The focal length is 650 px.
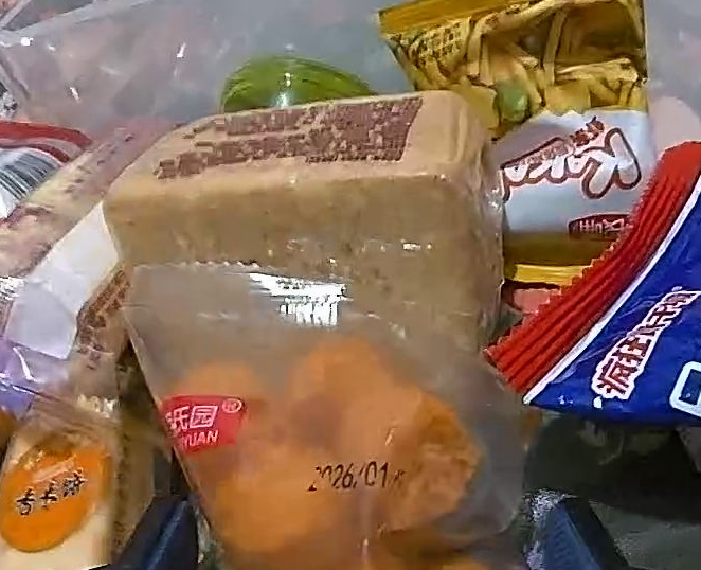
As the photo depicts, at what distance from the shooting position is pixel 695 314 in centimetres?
9.6

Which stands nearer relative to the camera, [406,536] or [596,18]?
[406,536]

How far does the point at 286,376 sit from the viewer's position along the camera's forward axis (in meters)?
0.103

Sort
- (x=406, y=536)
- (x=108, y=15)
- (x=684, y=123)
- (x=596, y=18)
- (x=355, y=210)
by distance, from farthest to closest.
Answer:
(x=108, y=15)
(x=684, y=123)
(x=596, y=18)
(x=355, y=210)
(x=406, y=536)

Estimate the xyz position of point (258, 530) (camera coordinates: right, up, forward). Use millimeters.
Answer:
(-14, -36, 91)

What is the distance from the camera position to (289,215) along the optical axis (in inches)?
4.42

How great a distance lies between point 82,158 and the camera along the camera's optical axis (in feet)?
0.562

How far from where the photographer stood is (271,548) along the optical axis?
0.089 meters

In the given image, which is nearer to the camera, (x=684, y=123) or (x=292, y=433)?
(x=292, y=433)

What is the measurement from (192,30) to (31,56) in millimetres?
66

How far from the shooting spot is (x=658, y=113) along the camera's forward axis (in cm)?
15.4

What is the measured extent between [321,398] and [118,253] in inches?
2.38

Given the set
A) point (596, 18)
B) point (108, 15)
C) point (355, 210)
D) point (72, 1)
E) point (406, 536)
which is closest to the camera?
point (406, 536)

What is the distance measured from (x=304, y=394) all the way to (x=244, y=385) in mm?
10

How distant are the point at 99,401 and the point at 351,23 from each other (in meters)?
0.109

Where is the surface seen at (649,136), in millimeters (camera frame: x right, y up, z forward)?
(66, 34, 133)

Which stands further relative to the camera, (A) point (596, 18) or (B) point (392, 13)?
(B) point (392, 13)

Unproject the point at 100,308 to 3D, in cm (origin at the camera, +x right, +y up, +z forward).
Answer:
(-5.1, -0.4, 12.6)

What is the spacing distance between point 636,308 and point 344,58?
104 mm

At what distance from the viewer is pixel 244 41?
0.172m

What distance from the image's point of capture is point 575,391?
95 mm

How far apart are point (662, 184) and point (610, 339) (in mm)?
49

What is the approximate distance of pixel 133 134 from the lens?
18.9 centimetres
